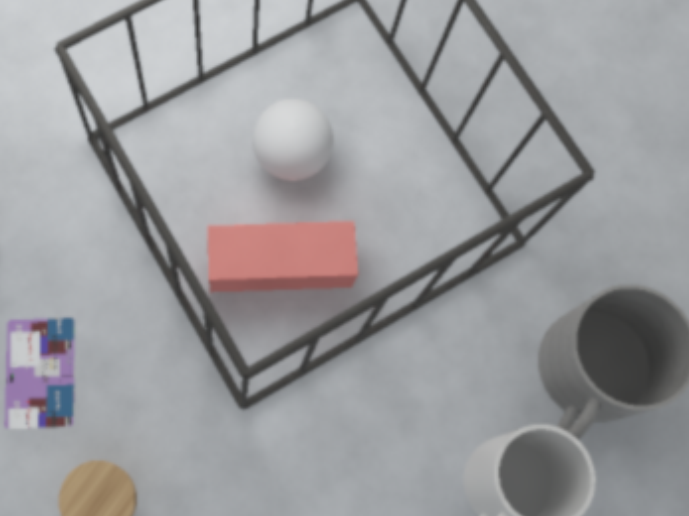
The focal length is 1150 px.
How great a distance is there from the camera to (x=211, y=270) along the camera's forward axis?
35.00 inches

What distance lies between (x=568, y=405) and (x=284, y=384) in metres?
0.221

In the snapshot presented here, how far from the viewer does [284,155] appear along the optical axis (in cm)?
90.6

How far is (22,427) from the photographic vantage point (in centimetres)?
89.5

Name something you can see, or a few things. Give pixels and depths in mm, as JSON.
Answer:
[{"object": "mug", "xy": [616, 356], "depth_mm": 951}, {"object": "ball", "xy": [292, 139], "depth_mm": 902}, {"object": "block", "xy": [282, 257], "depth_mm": 897}]

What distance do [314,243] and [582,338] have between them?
9.16 inches

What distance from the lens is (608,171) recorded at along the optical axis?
99.1cm

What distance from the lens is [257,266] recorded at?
89.3 centimetres

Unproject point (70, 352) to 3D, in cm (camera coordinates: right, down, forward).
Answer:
(-21.9, 7.5, 91.1)

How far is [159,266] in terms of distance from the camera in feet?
3.045

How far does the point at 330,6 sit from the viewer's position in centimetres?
99.3

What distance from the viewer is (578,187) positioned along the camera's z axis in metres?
0.777

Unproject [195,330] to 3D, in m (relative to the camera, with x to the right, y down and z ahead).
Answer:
(-0.120, 0.058, 0.920)
